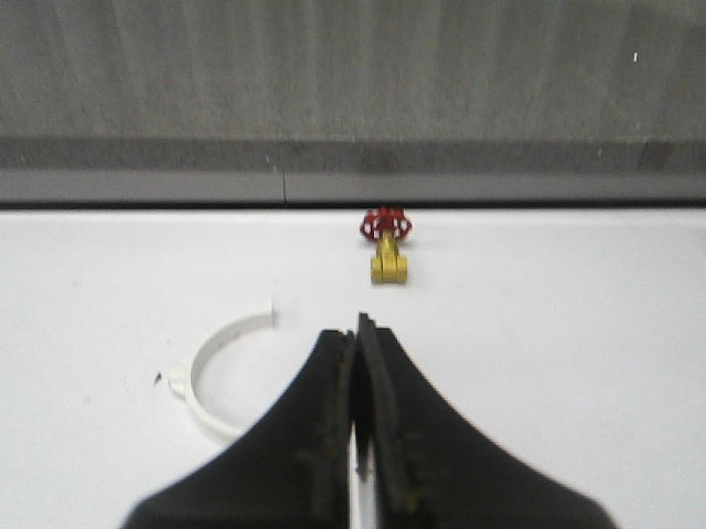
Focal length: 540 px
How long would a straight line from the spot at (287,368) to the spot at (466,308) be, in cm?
Approximately 16.9 centimetres.
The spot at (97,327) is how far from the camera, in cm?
Approximately 46.4 centimetres.
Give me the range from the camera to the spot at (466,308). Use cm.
Approximately 48.7 centimetres.
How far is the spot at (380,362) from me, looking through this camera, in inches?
Approximately 4.1 inches.
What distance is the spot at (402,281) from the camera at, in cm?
Approximately 51.3 centimetres.
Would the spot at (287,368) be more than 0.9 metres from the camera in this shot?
No.
